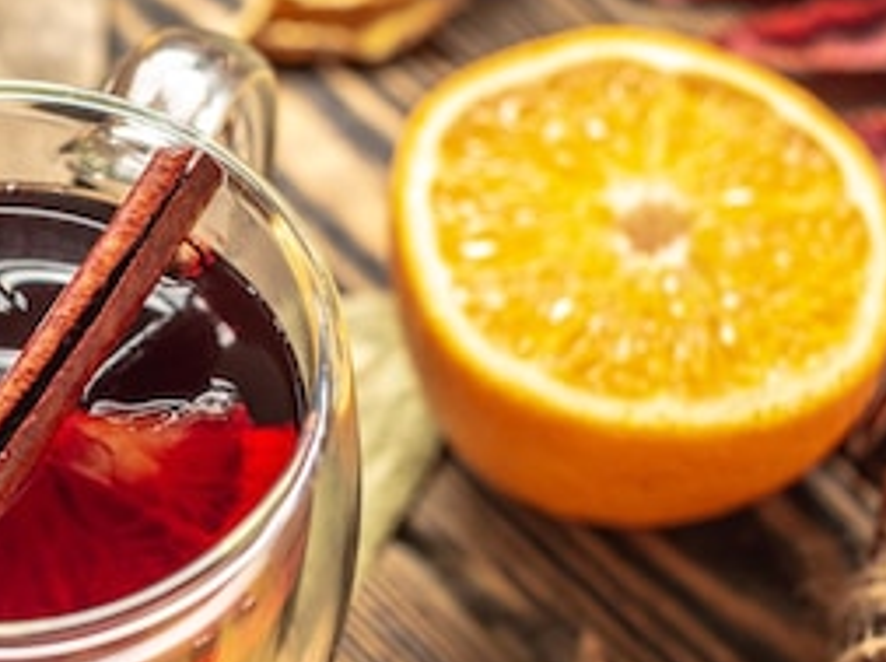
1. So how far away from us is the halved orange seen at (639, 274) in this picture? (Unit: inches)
22.2 in
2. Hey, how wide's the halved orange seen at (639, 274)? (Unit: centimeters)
7.7 cm
